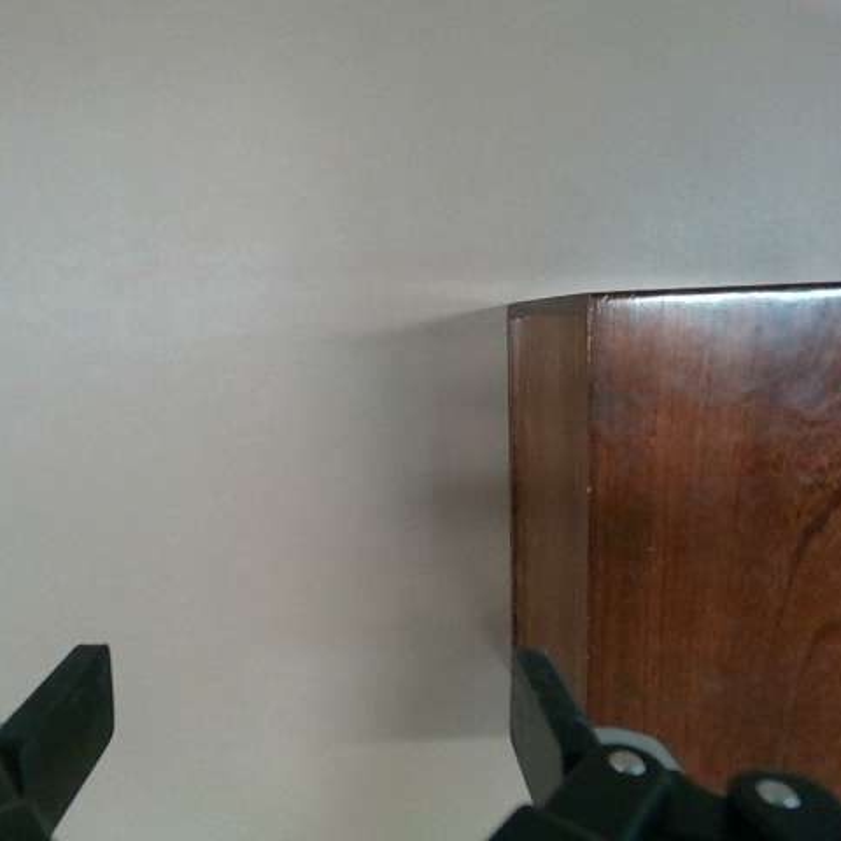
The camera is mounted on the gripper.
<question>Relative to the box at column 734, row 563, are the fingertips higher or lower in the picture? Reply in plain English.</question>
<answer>The fingertips are lower in the picture.</answer>
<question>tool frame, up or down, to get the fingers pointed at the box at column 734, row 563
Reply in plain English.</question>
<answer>To aim directly at the box at column 734, row 563, the end effector must shift, in its own frame, down.</answer>
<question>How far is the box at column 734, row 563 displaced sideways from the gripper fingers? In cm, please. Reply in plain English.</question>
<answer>The left-right offset of the box at column 734, row 563 with respect to the end effector is 23.8 cm to the right.</answer>
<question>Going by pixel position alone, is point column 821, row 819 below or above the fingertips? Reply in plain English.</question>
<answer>Point column 821, row 819 appears below the fingertips in the shot.</answer>
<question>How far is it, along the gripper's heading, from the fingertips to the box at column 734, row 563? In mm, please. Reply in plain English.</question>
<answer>The approach depth from the fingertips to the box at column 734, row 563 is about 238 mm.</answer>
